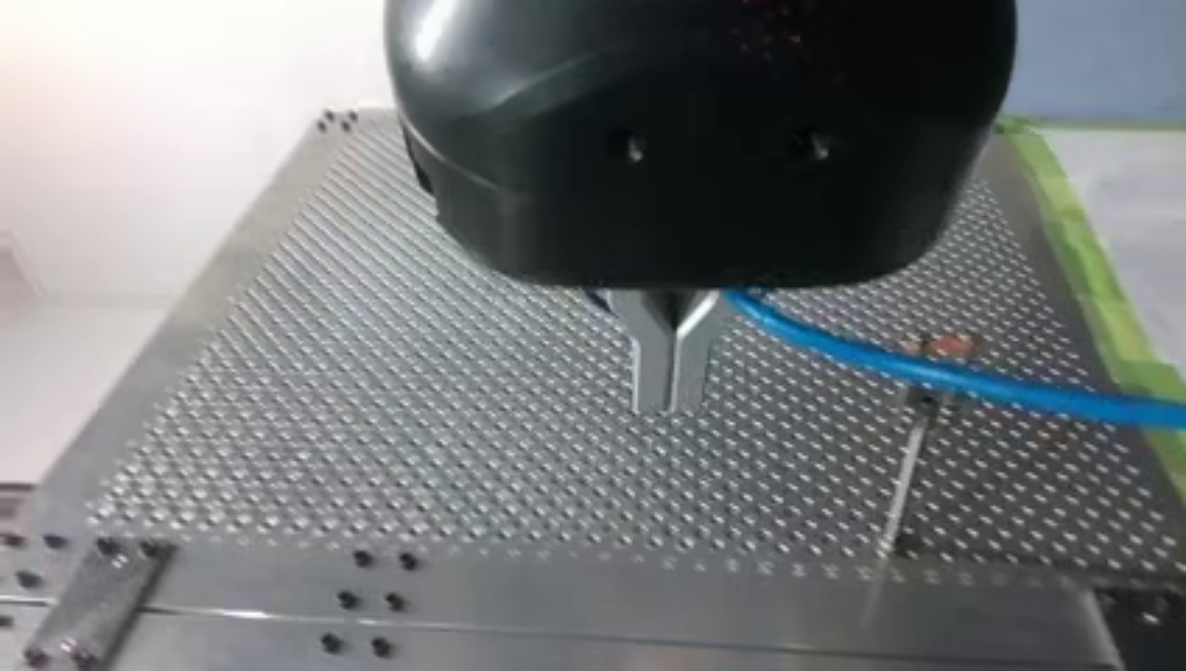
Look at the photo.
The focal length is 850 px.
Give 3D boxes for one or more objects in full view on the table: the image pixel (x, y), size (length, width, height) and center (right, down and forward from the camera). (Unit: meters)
1. metal rod: [924, 423]; [0.010, 0.009, 0.112]; [0.184, 0.090, 0.498] m

